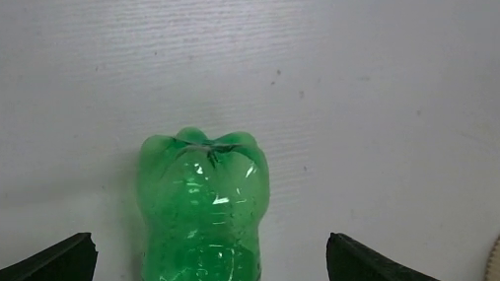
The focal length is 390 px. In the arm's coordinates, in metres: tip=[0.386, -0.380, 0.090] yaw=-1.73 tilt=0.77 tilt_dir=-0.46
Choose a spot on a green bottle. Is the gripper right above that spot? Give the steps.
Green bottle: at (203, 187)
Where the gripper would land: (198, 229)
Error right in the image ≈ 0.002 m
Error up in the image ≈ 0.018 m
Image right, in the arm's axes = (cos(yaw), sin(yaw)) = (cos(-1.73), sin(-1.73)) = (-0.159, -0.987)
Image up, in the arm's axes = (-sin(yaw), cos(yaw)) = (0.987, -0.159)
Move = error right × image right + error up × image up = 0.002 × (-0.159, -0.987) + 0.018 × (0.987, -0.159) = (0.017, -0.005) m
Target = tip + move = (0.386, -0.380) + (0.017, -0.005) = (0.403, -0.385) m
Distance to move = √(0.017² + (-0.005)²) = 0.018 m
Lined up (within 0.02 m)? 0.018 < 0.02, so yes
